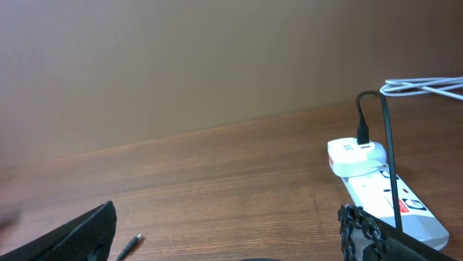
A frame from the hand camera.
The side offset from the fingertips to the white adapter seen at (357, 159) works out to 6.7in to the right.
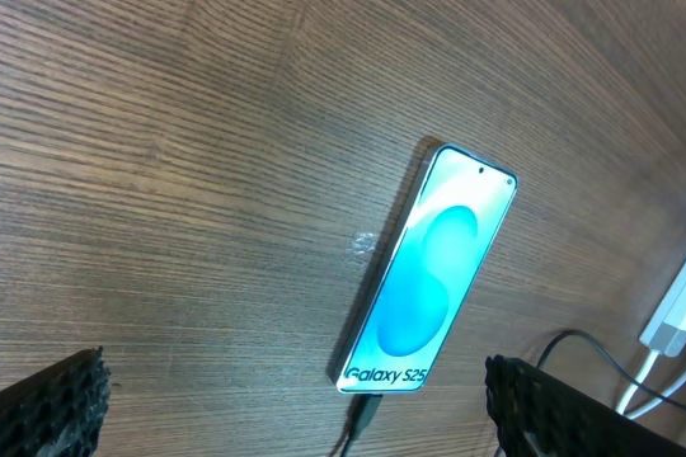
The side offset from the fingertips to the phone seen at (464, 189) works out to 3.3in to the right.
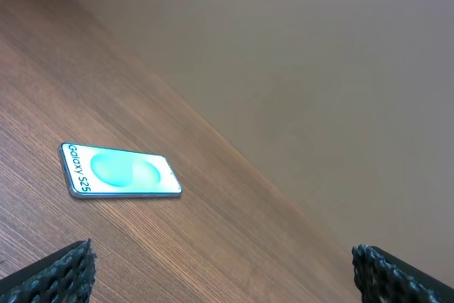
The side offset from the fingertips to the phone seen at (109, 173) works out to 5.3in to the left.
